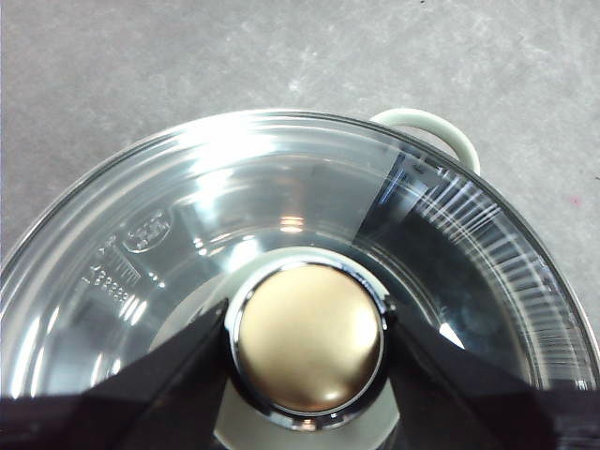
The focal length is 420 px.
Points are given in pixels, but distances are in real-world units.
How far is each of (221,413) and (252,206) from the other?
0.376 feet

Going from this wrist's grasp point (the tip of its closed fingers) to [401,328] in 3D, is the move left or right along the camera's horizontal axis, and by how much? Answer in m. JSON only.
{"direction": "right", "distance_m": 0.025}

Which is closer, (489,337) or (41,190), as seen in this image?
(489,337)

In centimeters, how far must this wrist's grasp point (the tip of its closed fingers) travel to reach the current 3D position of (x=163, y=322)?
10.0

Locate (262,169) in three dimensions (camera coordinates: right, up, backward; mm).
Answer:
(-23, 28, -214)

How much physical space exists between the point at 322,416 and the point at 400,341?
2.8 centimetres

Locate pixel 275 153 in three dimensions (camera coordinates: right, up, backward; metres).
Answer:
(-0.016, 0.036, -0.212)

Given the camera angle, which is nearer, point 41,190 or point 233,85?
point 41,190

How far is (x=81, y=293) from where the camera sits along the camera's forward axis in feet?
0.605

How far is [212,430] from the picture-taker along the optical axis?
11.5 centimetres

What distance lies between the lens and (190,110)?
0.384 metres

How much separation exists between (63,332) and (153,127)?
0.237 meters

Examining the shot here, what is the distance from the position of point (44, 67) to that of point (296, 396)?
418 millimetres

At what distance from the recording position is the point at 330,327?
109 mm

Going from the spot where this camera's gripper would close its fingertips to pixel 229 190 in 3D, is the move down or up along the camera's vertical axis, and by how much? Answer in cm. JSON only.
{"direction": "up", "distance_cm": 4.4}

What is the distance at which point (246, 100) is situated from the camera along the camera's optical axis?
0.393m

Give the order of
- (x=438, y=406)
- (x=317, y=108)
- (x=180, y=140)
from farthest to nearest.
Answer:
(x=317, y=108)
(x=180, y=140)
(x=438, y=406)

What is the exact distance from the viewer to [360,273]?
117 mm

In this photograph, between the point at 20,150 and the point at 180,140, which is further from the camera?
the point at 20,150

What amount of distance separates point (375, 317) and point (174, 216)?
12.9 centimetres

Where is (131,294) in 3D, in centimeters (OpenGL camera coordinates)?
(-8.2, -3.2, -20.0)

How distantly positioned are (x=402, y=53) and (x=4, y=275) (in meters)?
0.392

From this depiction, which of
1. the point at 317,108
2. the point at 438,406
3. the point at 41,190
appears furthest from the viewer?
the point at 317,108

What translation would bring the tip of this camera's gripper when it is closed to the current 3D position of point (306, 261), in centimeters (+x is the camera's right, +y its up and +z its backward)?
(0.0, 1.7, 1.6)

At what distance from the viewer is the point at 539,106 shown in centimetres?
41.7

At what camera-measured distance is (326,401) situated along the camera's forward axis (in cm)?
10.4

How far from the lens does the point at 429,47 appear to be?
1.442 ft
